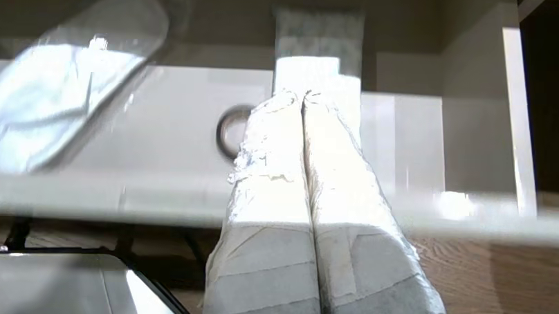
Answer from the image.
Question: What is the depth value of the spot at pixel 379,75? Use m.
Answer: 0.549

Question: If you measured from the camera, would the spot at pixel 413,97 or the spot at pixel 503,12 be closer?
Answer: spot at pixel 503,12

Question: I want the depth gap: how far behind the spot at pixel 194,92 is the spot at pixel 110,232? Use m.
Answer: 0.346

